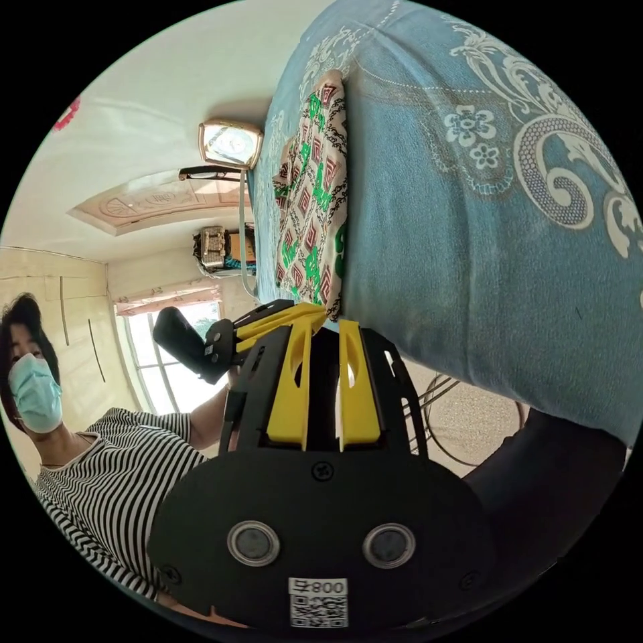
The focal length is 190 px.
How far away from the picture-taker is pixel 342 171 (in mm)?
179

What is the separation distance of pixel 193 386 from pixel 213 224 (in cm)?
358.4

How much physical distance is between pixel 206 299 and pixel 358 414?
4016mm

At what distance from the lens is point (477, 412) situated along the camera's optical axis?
0.584 metres

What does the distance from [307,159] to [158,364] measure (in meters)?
5.083

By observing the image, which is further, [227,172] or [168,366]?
[168,366]

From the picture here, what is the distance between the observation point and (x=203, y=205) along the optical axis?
6.162ft

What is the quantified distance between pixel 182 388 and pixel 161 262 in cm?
287.9

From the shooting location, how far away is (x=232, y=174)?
4.119 feet

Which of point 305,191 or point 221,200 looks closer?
point 305,191

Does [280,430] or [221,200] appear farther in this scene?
[221,200]

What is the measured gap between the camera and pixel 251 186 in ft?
3.694

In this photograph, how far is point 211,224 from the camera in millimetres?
2296

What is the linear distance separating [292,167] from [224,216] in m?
2.501

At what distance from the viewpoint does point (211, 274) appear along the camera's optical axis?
8.967 feet

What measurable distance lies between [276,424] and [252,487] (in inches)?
1.01

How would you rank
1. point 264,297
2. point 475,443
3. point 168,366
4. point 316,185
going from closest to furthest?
1. point 316,185
2. point 475,443
3. point 264,297
4. point 168,366

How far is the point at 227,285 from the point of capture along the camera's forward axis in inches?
133.07

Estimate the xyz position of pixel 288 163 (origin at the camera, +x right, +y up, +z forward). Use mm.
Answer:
(-99, 445, 397)

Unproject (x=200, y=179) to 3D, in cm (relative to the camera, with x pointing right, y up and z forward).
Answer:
(-112.9, 133.3, 116.8)

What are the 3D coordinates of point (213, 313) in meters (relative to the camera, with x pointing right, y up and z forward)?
(-2.299, 0.260, 3.505)

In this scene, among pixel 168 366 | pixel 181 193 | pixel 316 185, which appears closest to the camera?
pixel 316 185

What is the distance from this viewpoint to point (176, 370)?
3.510 metres
